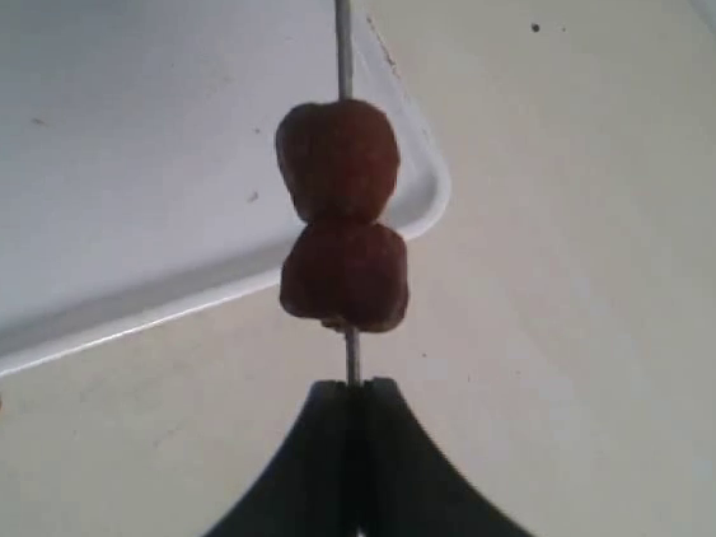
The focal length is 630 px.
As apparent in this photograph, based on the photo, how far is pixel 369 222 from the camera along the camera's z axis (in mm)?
103

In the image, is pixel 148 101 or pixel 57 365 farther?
pixel 148 101

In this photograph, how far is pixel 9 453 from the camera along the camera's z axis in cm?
21.6

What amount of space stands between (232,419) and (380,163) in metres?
0.161

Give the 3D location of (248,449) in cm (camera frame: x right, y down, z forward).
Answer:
(-4.0, 6.7, 23.2)

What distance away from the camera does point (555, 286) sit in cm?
28.3

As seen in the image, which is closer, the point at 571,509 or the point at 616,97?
the point at 571,509

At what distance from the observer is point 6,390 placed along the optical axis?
22.3 cm

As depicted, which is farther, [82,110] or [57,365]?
[82,110]

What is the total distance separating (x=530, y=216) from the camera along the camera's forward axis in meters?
0.294

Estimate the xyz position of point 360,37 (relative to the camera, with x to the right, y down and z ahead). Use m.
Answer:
(0.001, -0.113, 0.306)

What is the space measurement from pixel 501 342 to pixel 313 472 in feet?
0.644

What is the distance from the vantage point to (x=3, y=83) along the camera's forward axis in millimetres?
261

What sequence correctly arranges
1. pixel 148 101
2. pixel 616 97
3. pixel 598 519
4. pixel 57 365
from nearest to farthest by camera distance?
pixel 57 365 → pixel 598 519 → pixel 148 101 → pixel 616 97

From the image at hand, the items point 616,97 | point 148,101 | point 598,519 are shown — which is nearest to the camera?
point 598,519

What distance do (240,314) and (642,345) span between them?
0.575 ft

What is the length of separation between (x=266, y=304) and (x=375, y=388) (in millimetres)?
148

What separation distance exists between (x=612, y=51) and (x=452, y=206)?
0.141 m

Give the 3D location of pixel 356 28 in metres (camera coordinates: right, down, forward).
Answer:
(-0.001, -0.118, 0.308)

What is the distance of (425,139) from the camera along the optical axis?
287mm

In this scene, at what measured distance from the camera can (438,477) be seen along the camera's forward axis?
0.083 meters

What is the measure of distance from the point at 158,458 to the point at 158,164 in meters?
0.119

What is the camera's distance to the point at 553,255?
289mm
